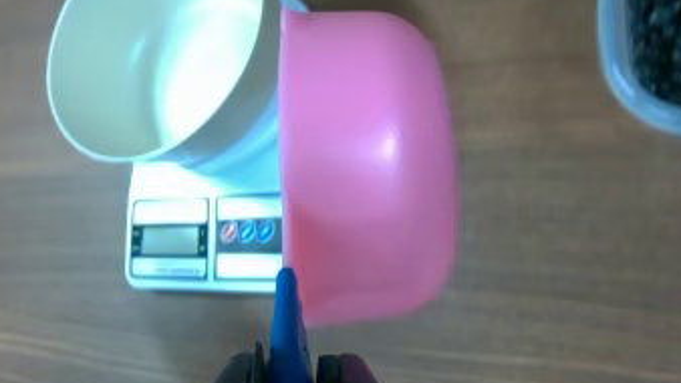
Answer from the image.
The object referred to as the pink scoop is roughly 6 centimetres long.
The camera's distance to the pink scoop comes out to 12 centimetres.
